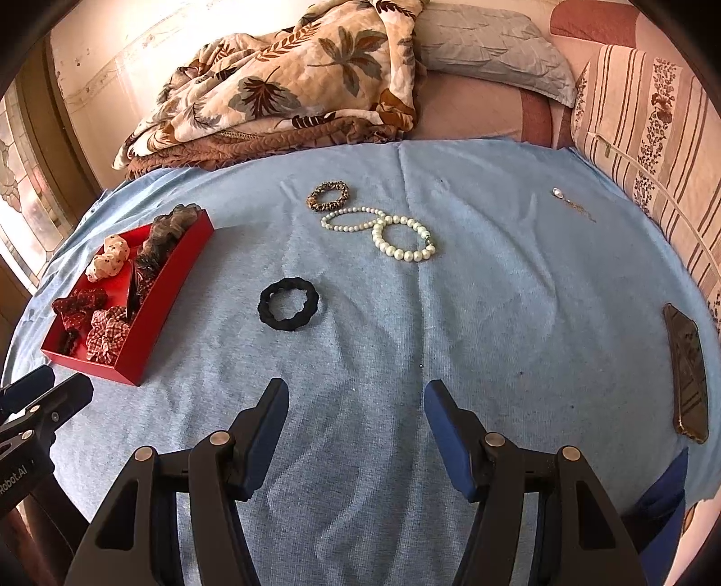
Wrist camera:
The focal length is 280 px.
the spot at pixel (265, 176) distance from viewpoint ... 0.416 m.
nearer of the spot at pixel (404, 447) and the spot at pixel (338, 135) ... The spot at pixel (404, 447).
depth to the spot at pixel (352, 280) ... 0.247 m.
depth separation the spot at pixel (262, 528) to the spot at pixel (286, 160) ... 0.332 m.
range the spot at pixel (338, 135) to the spot at pixel (262, 528) ... 0.599 m.
the spot at pixel (339, 505) range from camera ... 0.132 m.
d(the spot at pixel (286, 160), the spot at pixel (404, 447)) ... 0.502 m.
